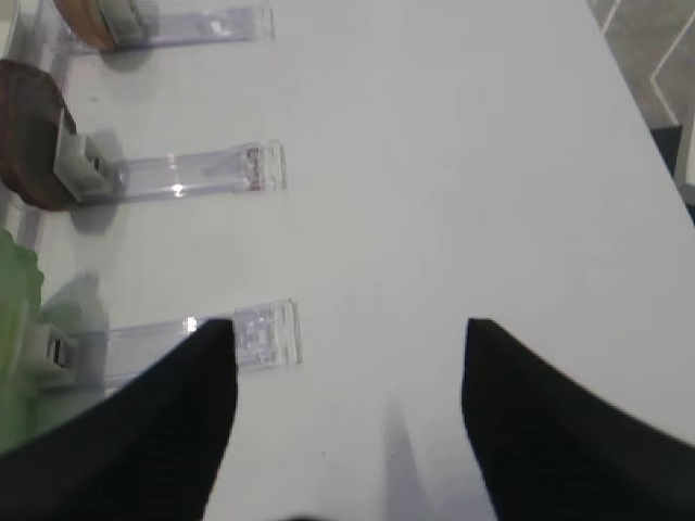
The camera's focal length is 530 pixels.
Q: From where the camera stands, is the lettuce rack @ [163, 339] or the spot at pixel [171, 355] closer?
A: The spot at pixel [171, 355] is closest.
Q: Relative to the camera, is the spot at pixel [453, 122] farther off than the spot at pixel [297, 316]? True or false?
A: true
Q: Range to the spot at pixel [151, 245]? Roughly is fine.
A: That's 351 millimetres.
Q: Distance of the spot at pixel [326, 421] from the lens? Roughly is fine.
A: That's 299 millimetres.
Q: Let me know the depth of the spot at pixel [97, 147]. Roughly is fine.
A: The camera is 389 millimetres from the spot at pixel [97, 147].
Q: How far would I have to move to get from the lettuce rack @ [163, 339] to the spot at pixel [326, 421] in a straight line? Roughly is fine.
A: About 110 millimetres.
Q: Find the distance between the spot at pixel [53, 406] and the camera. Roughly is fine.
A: 300 millimetres from the camera.
